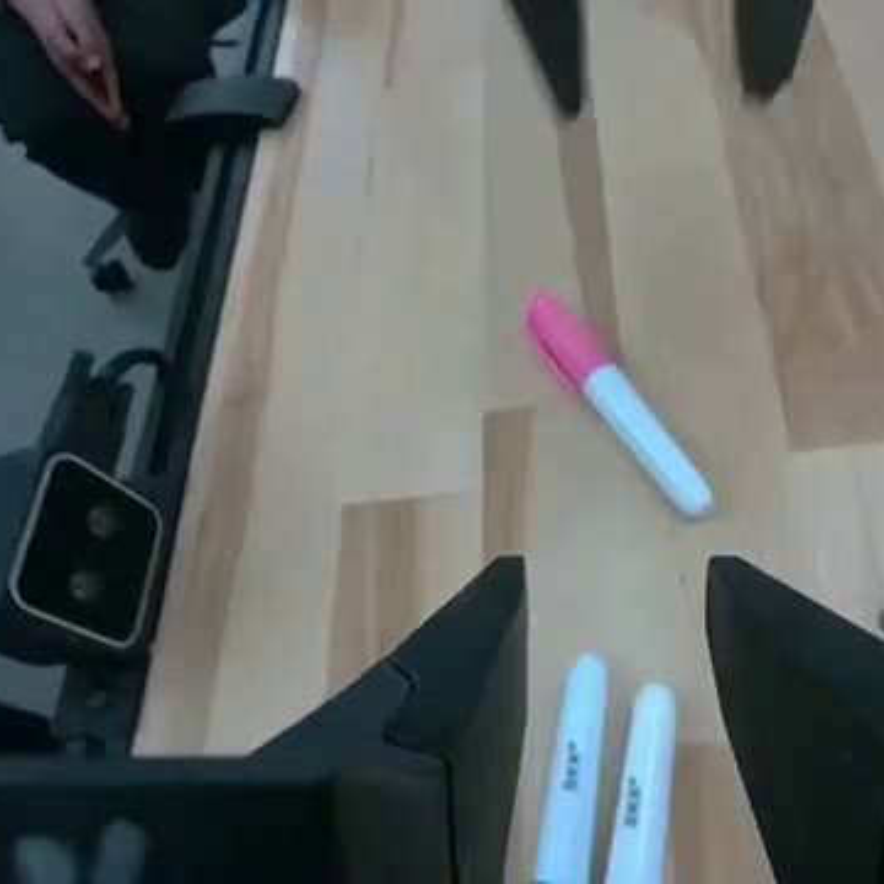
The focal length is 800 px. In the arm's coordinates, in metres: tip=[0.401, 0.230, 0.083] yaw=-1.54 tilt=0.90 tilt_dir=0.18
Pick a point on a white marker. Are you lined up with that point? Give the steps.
White marker: at (639, 845)
Where the gripper would land, going straight down: (656, 721)
Error right in the picture ≈ -0.006 m
Error up in the picture ≈ -0.027 m
Picture right, in the arm's axes = (cos(yaw), sin(yaw)) = (cos(-1.54), sin(-1.54)) = (0.031, -1.000)
Picture up, in the arm's axes = (-sin(yaw), cos(yaw)) = (1.000, 0.031)
Move = error right × picture right + error up × picture up = -0.006 × (0.031, -1.000) + (-0.027) × (1.000, 0.031) = (-0.027, 0.005) m
Goal = tip + move = (0.401, 0.230) + (-0.027, 0.005) = (0.374, 0.235) m
Length of the move = √((-0.027)² + 0.005²) = 0.027 m
Lined up (within 0.02 m)? 0.027 ≥ 0.02, so no
